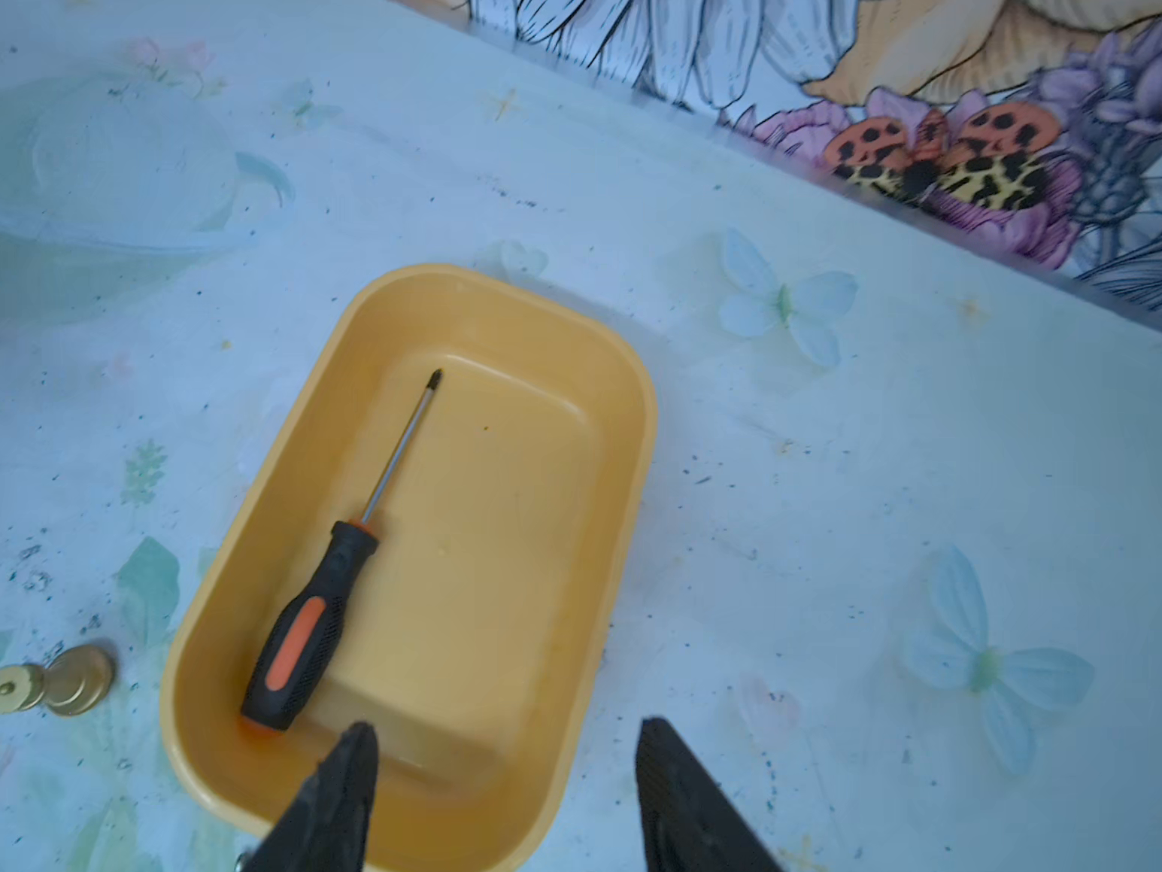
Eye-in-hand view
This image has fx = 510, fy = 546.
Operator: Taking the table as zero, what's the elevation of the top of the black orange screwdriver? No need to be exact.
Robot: It reaches 34 mm.
